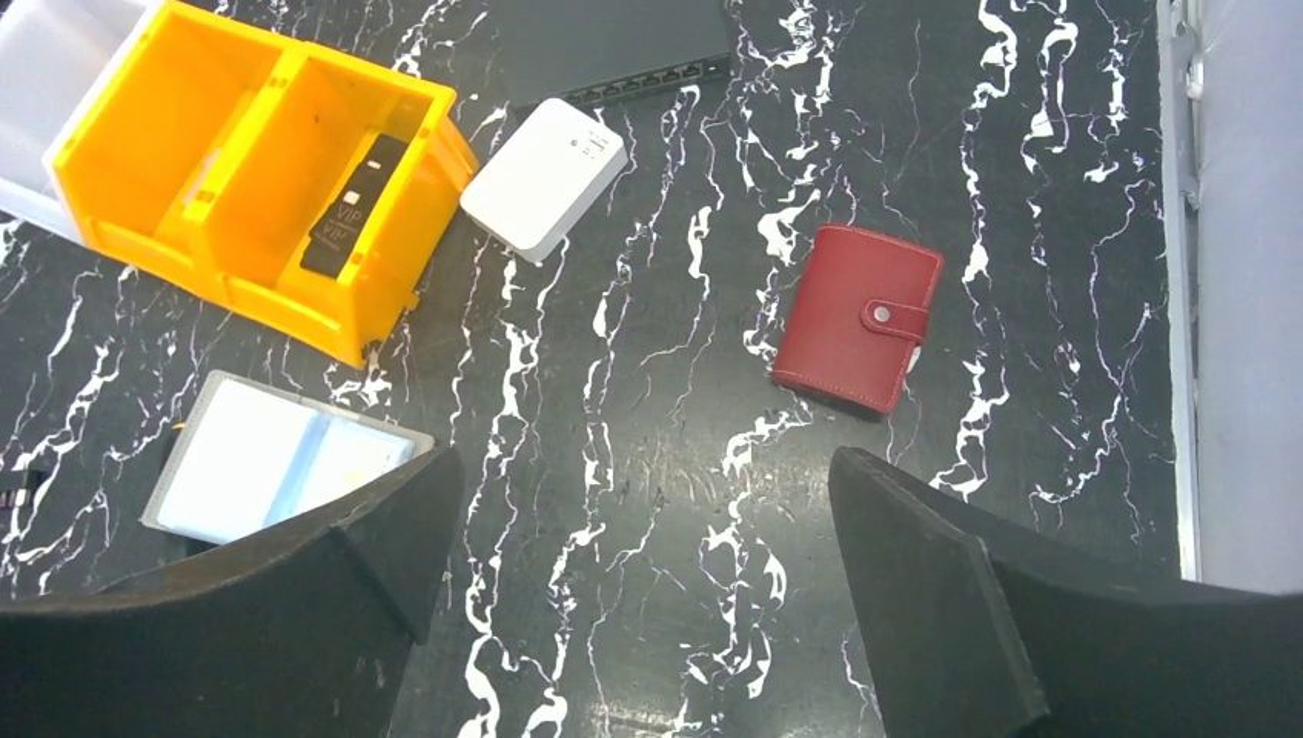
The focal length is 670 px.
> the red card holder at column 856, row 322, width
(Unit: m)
approx. 0.08m
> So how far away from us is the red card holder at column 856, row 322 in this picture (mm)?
approx. 394mm
